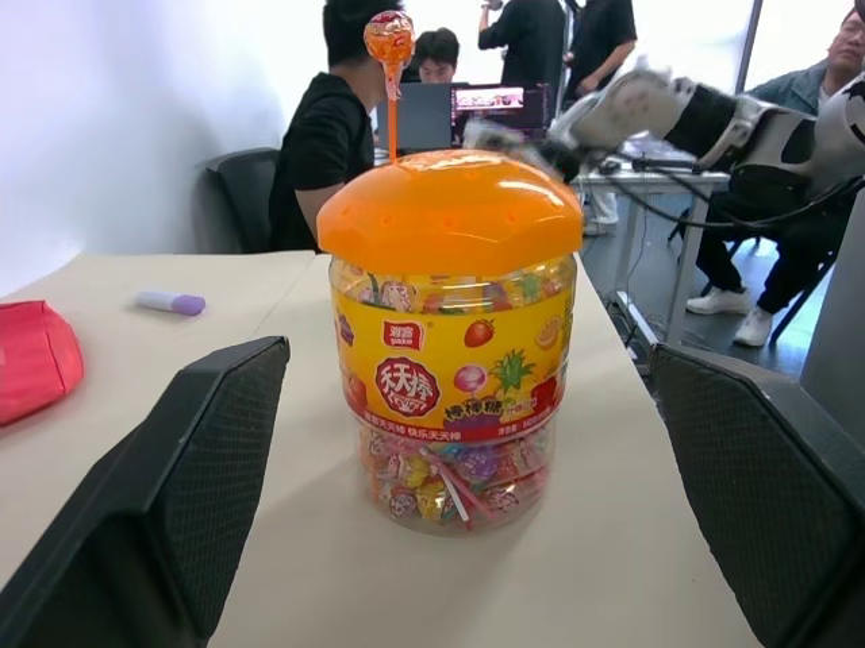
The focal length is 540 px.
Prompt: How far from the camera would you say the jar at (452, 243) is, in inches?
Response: It's roughly 8.2 in from the lens.

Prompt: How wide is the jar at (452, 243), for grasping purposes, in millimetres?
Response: The jar at (452, 243): about 113 mm.

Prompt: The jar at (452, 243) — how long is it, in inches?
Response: around 7.7 in

